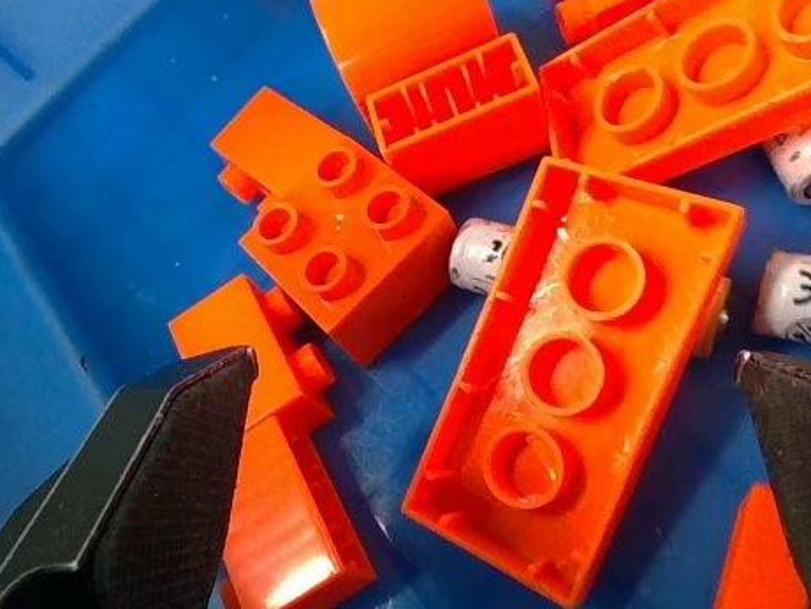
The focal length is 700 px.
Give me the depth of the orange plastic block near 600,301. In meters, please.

The camera is 0.114 m from the orange plastic block near 600,301.

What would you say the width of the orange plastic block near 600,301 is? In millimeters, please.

Somewhere near 32 mm.

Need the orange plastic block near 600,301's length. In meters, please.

I make the orange plastic block near 600,301 about 0.064 m.

